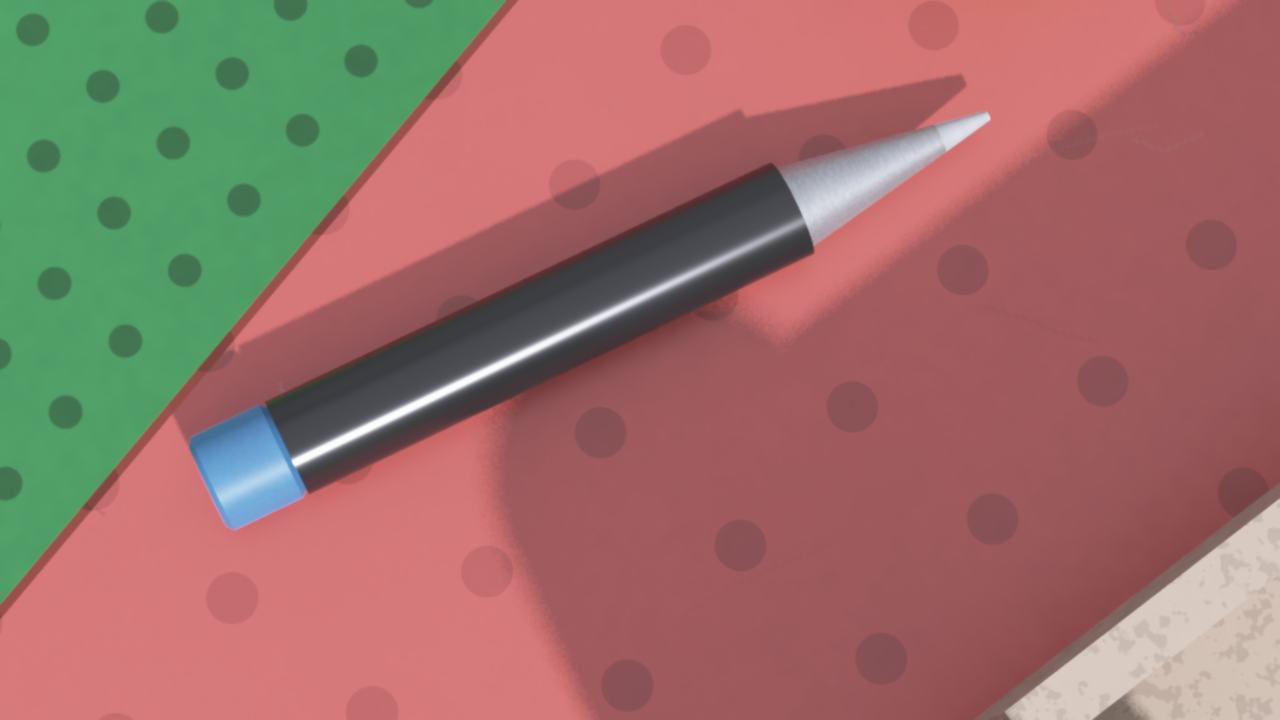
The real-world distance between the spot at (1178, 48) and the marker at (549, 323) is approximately 4.7 inches.
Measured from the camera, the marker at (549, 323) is 24.7 inches away.
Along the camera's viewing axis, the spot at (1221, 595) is 22.2 inches out.
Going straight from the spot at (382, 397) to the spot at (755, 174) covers 2.8 inches.
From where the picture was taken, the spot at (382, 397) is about 24.6 inches away.
